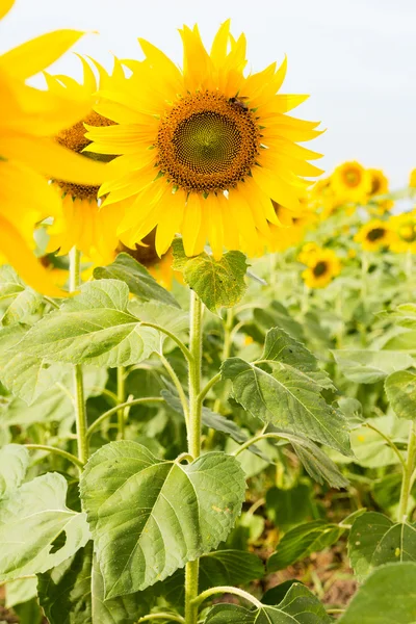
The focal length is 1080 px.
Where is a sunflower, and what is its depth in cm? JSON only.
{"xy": [203, 147], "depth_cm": 105.1}
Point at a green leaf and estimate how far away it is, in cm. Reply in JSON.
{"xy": [157, 512], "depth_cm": 92.6}
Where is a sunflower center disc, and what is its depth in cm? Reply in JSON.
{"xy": [207, 143], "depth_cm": 104.9}
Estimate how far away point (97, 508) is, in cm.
91.9
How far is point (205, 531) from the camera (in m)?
0.90
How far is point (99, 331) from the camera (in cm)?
97.7
